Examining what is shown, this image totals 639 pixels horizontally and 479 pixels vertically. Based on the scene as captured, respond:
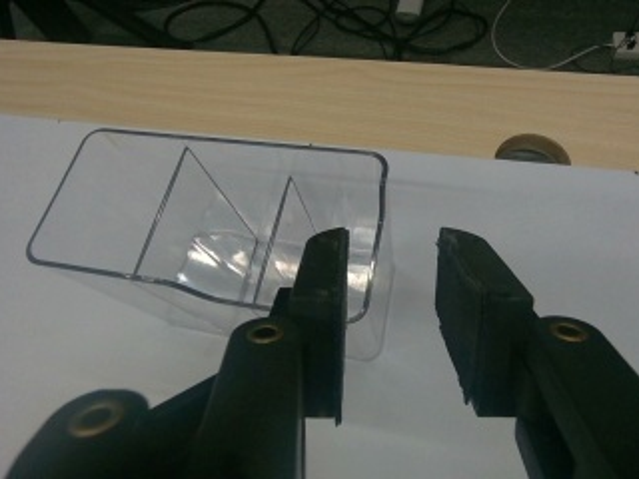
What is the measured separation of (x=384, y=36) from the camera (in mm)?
1168

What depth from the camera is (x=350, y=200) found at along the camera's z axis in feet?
0.598

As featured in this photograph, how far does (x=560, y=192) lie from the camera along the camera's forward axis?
0.242 meters

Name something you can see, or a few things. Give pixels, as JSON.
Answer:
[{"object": "round cable grommet", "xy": [532, 150]}]

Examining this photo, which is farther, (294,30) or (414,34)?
(294,30)

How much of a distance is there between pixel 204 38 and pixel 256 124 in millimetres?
1130

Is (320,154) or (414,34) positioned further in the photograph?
(414,34)

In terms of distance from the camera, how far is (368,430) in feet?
0.699

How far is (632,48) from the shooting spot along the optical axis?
97.5cm

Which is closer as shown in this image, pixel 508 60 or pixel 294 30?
pixel 508 60

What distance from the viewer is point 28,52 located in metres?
0.432

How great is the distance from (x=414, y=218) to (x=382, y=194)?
0.341 feet

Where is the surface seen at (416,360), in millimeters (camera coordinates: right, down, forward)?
(50, 63, 222)

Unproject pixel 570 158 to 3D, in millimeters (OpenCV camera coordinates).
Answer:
(166, -54, 273)

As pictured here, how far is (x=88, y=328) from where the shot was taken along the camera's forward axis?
0.271 meters

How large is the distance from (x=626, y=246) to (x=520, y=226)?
56 millimetres

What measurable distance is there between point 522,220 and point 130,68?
0.349 metres

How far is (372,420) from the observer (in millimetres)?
215
